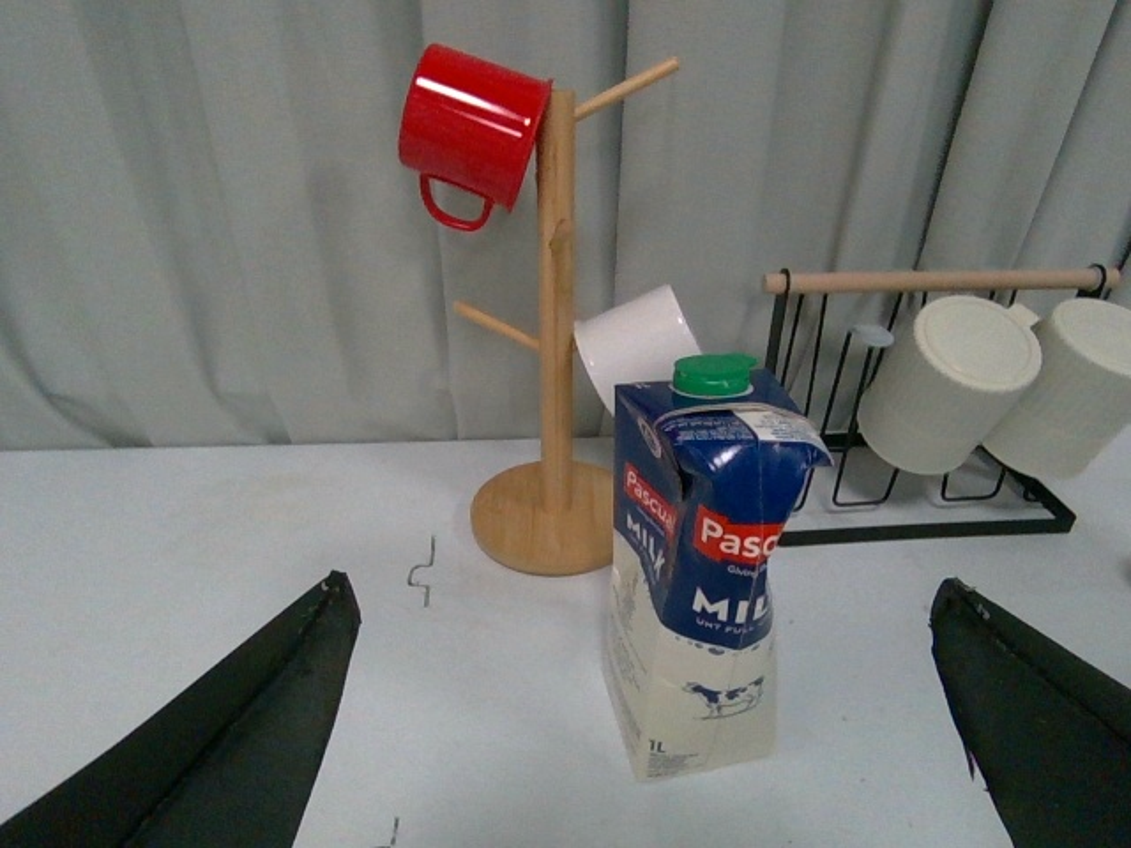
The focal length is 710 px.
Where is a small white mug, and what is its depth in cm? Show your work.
Location: (633, 343)
Edges: (586, 371), (686, 325)
Size in the image = sqrt((686 - 586)^2 + (371 - 325)^2) = 110 px
Actual size ≈ 6.5 cm
Depth = focal length * actual size / size in the image = 710 * 6.5 / 110 = 42.0 cm
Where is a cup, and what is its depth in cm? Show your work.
Location: (472, 110)
Edges: (402, 121), (527, 162)
Size in the image = sqrt((527 - 402)^2 + (162 - 121)^2) = 132 px
Actual size ≈ 6.7 cm
Depth = focal length * actual size / size in the image = 710 * 6.7 / 132 = 36.0 cm
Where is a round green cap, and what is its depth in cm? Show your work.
Location: (709, 375)
Edges: (674, 375), (748, 375)
Size in the image = 748 - 674 = 74 px
Actual size ≈ 2.8 cm
Depth = focal length * actual size / size in the image = 710 * 2.8 / 74 = 26.9 cm
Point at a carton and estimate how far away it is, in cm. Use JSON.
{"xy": [709, 472], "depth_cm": 23.8}
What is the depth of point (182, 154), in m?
0.47
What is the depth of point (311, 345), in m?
0.54
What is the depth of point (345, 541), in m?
0.50
